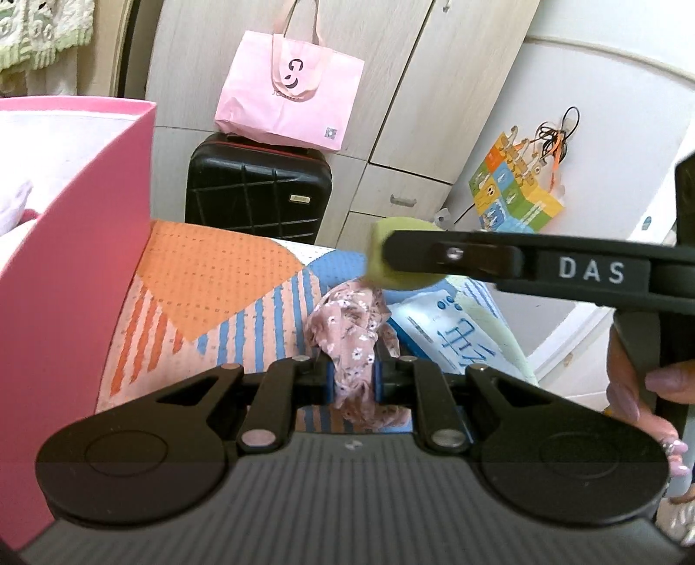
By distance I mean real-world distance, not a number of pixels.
The distance separating the spot at pixel column 534, row 129 and the spot at pixel column 77, row 191 is roughly 1009 mm.
When the spot at pixel column 77, row 191 and the spot at pixel column 210, row 45 are compared by camera distance, the farther is the spot at pixel column 210, row 45.
From the look of it, the spot at pixel column 256, row 231 is 783 mm from the camera.
Comparing the spot at pixel column 88, row 176 with the spot at pixel column 594, row 266, the object at greater depth is the spot at pixel column 88, row 176.
Comparing the spot at pixel column 476, row 311 and the spot at pixel column 534, row 129, the smaller distance from the camera belongs to the spot at pixel column 476, row 311.
